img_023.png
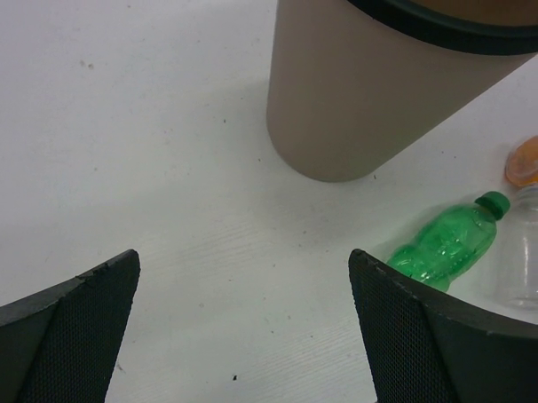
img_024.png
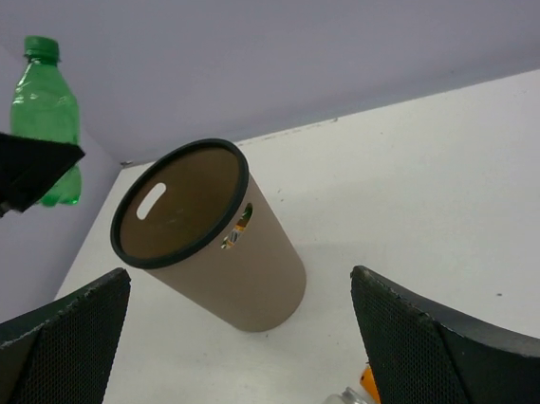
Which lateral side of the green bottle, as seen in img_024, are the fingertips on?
right
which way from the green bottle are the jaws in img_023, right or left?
left
